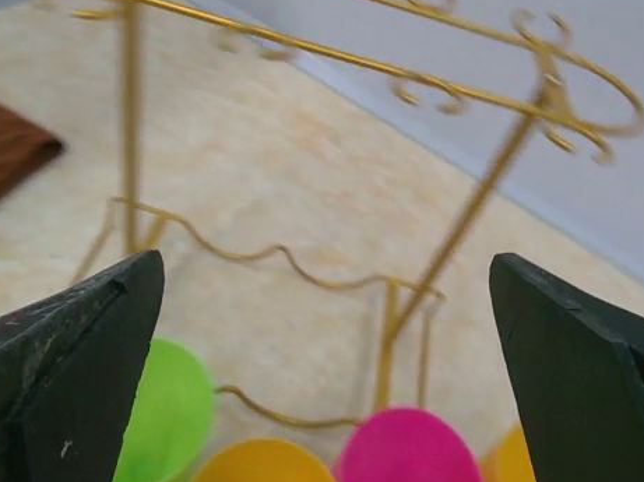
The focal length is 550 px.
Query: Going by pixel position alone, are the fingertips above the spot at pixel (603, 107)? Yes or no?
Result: no
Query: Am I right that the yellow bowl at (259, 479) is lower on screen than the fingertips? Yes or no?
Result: yes
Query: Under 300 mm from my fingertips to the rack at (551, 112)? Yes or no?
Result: yes
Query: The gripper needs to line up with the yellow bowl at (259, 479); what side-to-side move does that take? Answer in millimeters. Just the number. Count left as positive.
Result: +41
